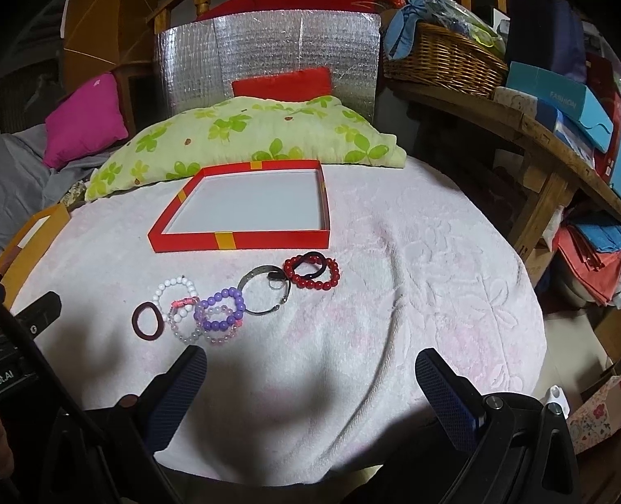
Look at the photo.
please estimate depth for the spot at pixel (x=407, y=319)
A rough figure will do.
It's about 26 centimeters away.
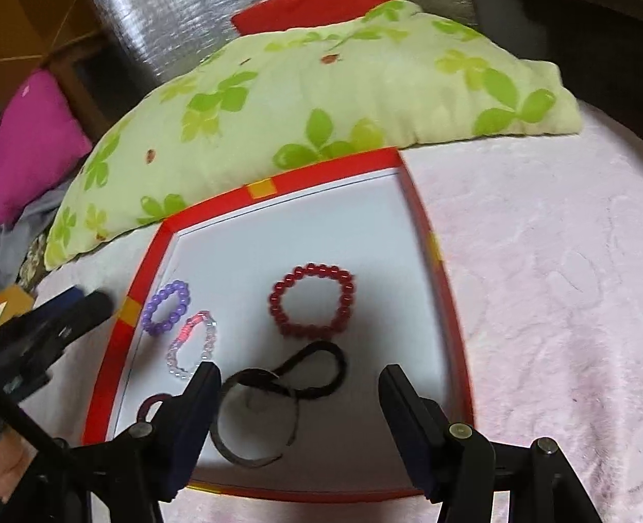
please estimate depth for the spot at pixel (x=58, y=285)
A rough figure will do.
It's about 42 centimeters away.
